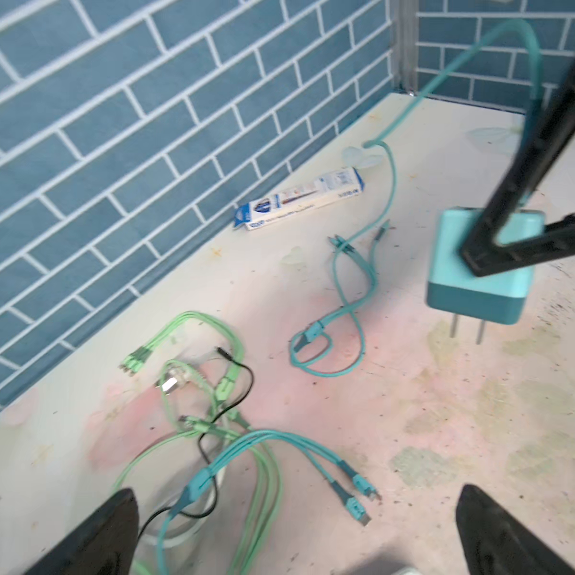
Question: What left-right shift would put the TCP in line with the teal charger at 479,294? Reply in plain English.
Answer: The off-center distance of the teal charger at 479,294 from the gripper centerline is 84 millimeters to the right.

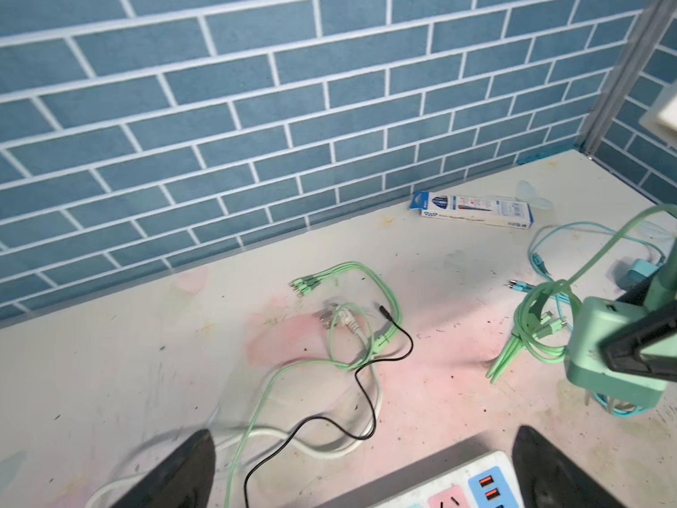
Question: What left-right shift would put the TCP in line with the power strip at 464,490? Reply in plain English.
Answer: The off-center distance of the power strip at 464,490 from the gripper centerline is 100 millimeters to the right.

